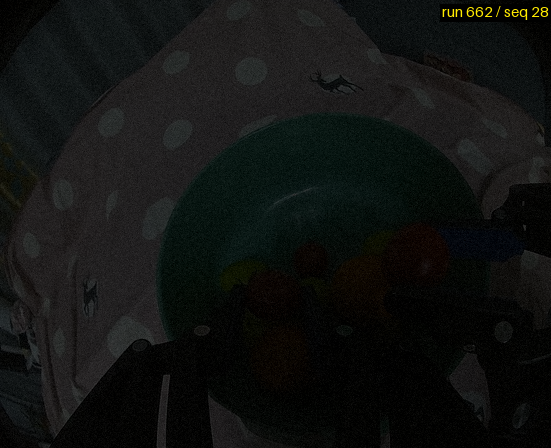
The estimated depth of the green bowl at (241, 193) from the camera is 183 mm.
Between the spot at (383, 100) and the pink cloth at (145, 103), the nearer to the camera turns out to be the spot at (383, 100).
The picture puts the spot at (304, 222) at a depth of 192 mm.
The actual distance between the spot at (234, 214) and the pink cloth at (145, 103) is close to 392 mm.
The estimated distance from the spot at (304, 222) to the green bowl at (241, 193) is 62 mm.
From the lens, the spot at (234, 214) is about 187 mm away.
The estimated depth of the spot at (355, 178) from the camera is 180 mm.
